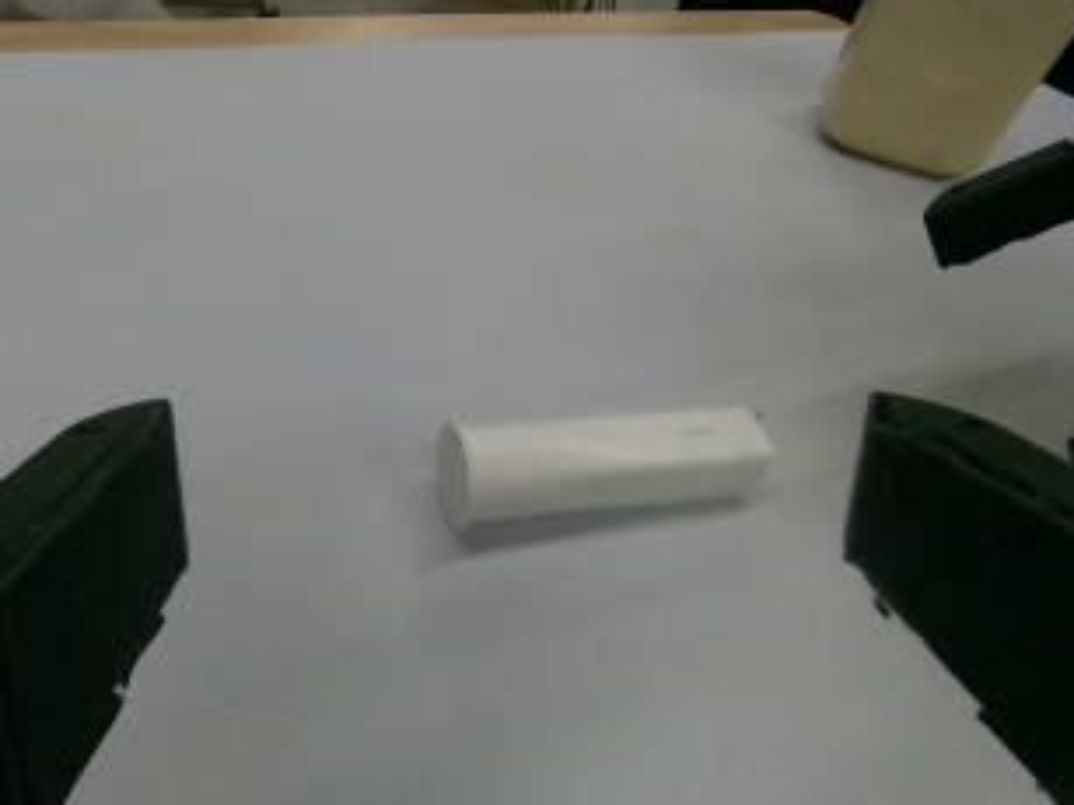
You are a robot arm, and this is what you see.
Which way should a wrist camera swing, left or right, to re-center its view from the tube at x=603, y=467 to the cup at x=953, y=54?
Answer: Right
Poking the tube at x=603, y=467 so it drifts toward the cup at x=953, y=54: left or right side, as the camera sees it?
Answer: Left
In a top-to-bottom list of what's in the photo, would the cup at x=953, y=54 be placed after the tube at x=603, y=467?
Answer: No
